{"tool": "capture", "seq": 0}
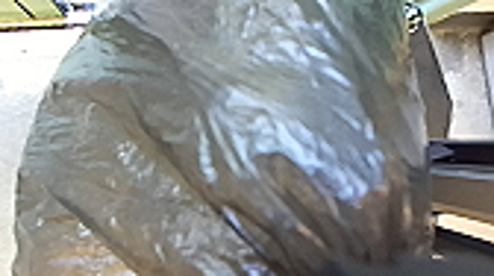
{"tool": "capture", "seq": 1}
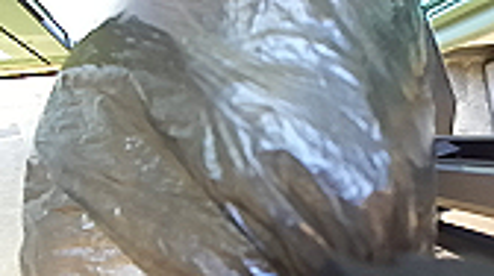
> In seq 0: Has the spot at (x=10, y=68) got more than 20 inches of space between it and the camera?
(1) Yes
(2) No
(1) Yes
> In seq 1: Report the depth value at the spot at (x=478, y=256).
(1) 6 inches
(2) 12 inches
(1) 6 inches
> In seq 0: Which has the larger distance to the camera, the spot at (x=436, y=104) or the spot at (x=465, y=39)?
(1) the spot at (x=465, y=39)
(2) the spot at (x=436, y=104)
(1) the spot at (x=465, y=39)
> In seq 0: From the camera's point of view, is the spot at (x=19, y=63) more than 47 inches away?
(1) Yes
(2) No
(2) No
